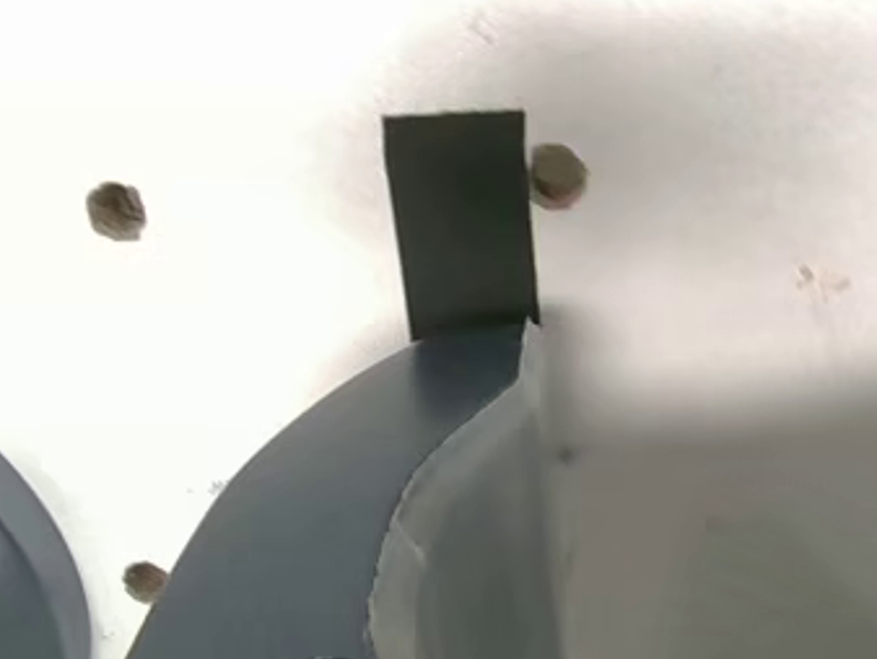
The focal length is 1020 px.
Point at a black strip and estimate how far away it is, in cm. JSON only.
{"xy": [455, 167], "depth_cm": 14.4}
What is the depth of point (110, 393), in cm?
16.1
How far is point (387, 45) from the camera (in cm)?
13.7
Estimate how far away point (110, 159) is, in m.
0.144
